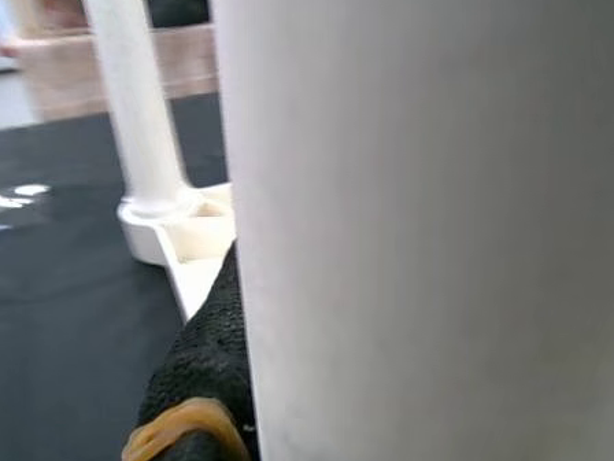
1. Give the depth of point (188, 243) relative to the camera. I need it in centimeters. No need to be exact.
29 centimeters
2. At what distance from the camera does point (141, 148) appear? I need it in centimeters. No need to be exact.
29 centimeters
3. What's the camera's distance to point (569, 372)? I need it in centimeters. No need to be exact.
5 centimeters
